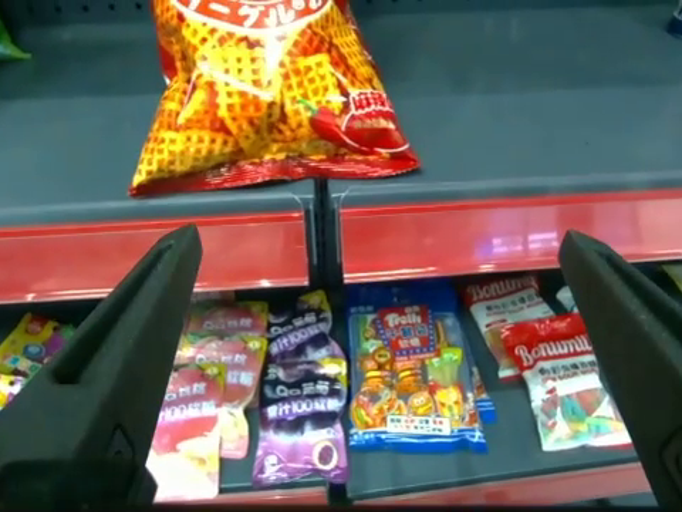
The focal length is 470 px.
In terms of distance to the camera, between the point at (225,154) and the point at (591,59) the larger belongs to the point at (591,59).
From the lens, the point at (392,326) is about 612mm away.
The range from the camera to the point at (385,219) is 238mm.
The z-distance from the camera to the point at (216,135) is 223mm.
